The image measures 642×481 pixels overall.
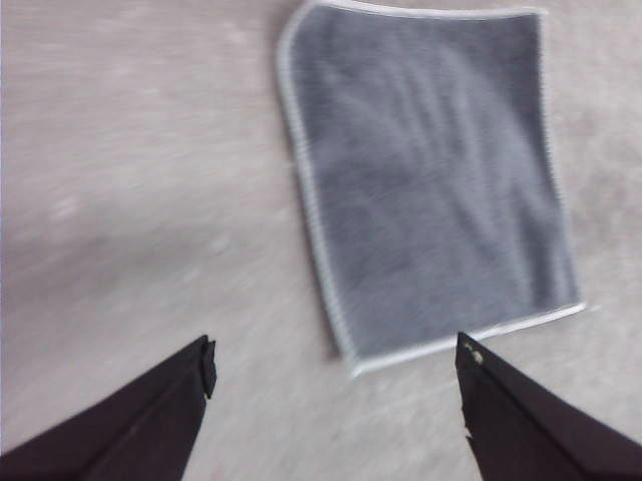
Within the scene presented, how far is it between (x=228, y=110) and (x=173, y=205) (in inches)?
2.76

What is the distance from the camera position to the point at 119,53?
258 millimetres

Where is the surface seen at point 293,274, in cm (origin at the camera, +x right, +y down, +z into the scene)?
(-2.4, 2.0, 27.1)

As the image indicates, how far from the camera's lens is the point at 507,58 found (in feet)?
1.306

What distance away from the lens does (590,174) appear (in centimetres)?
41.5

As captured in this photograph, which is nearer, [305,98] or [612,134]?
[305,98]

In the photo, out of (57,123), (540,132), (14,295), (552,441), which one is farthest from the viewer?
(540,132)

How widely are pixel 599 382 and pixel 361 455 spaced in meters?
0.217

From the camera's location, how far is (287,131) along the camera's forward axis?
0.292 meters

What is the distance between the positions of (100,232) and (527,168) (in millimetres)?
319

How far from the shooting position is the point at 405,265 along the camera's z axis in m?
0.302

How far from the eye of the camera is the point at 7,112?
22.8 cm

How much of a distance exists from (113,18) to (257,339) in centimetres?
20.0

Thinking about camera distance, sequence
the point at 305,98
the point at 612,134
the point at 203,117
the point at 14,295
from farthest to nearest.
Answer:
1. the point at 612,134
2. the point at 305,98
3. the point at 203,117
4. the point at 14,295

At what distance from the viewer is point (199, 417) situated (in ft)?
0.373

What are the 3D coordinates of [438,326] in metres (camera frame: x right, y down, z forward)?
(0.070, 0.057, 0.303)

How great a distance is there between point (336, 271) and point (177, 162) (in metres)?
0.112

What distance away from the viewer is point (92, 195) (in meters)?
0.236

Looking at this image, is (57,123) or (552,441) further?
(57,123)

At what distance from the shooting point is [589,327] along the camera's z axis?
0.370 metres

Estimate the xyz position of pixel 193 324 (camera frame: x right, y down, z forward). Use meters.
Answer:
(-0.075, 0.045, 0.243)

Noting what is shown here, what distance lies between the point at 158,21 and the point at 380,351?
0.239 metres

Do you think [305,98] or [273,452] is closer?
[273,452]
